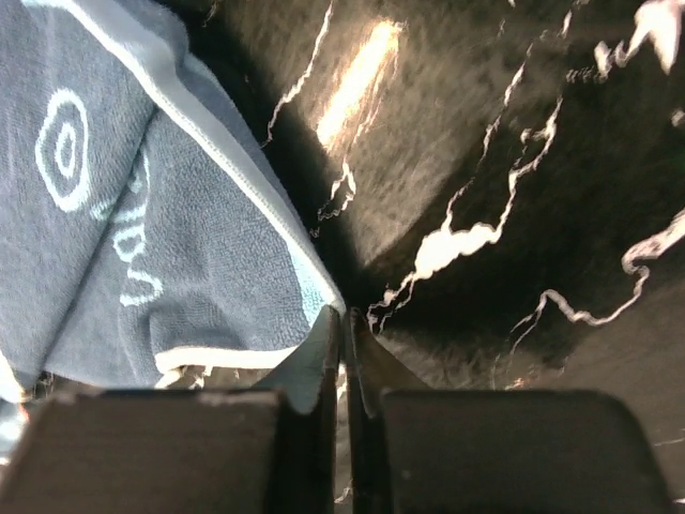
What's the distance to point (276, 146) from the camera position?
14.2cm
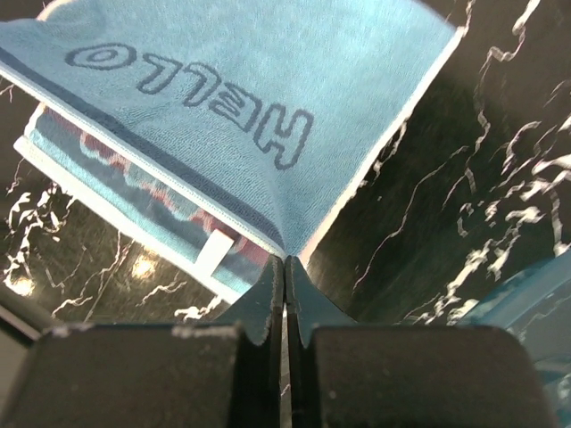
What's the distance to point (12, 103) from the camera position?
29.3cm
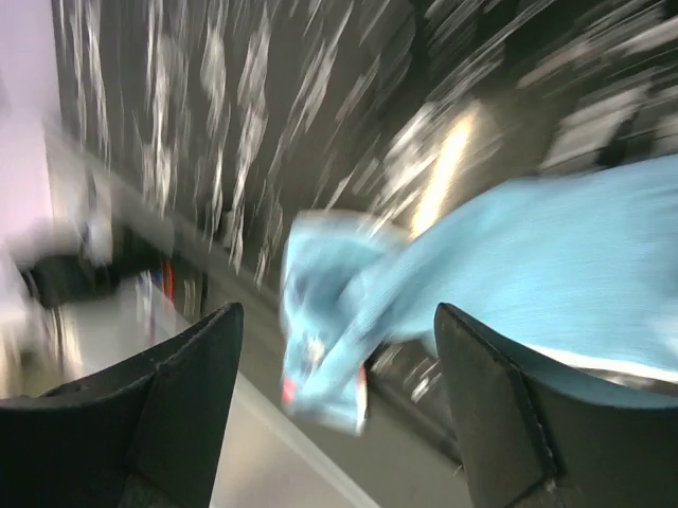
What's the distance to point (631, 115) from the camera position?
22.0cm
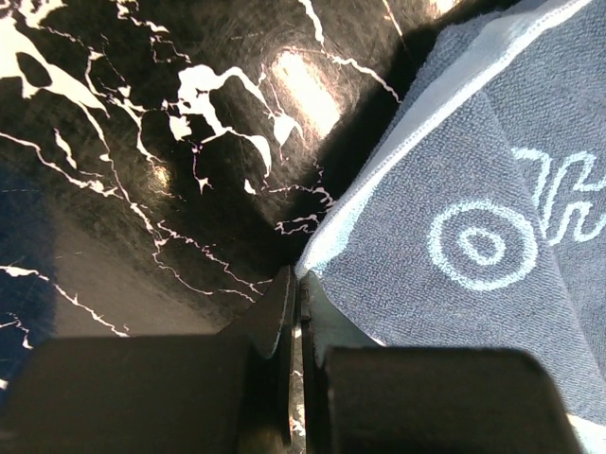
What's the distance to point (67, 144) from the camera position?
11.5cm
